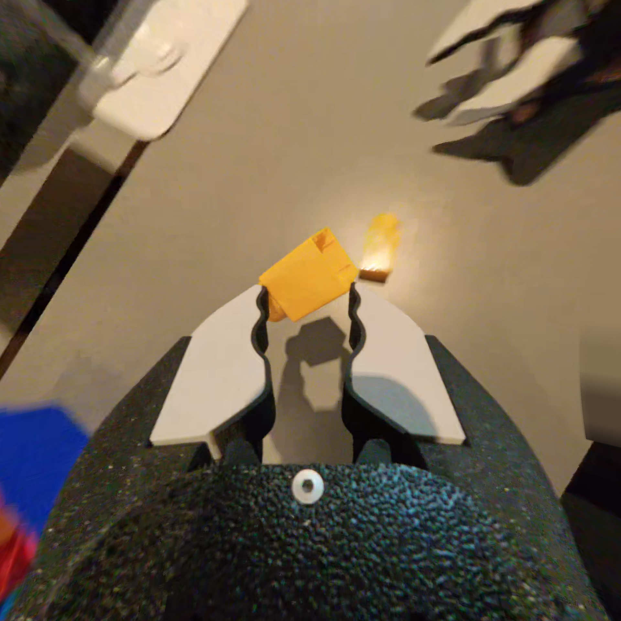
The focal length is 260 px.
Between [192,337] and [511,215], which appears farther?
[511,215]

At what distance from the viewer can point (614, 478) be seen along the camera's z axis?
24.9cm

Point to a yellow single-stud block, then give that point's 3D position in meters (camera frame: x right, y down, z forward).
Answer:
[302,275], at (-0.004, -0.017, 0.130)

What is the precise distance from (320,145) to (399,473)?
1.104 ft

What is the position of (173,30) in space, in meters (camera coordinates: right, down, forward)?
(-0.180, -0.367, 0.342)

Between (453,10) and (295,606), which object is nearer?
(295,606)

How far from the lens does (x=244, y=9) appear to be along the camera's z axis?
13.22 inches

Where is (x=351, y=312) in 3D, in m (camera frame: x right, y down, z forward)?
(0.020, 0.001, 0.123)

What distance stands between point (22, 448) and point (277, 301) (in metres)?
0.301

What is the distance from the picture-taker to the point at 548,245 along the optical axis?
25.3cm

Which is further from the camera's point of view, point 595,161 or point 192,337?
point 595,161

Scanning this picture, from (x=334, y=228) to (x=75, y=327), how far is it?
343mm

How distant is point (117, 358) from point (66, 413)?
0.292 ft

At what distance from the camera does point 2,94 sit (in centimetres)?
149.8

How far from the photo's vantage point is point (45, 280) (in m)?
0.343

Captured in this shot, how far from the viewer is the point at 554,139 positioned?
262mm

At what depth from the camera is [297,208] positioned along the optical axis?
0.300 metres

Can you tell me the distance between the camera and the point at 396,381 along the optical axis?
0.077m
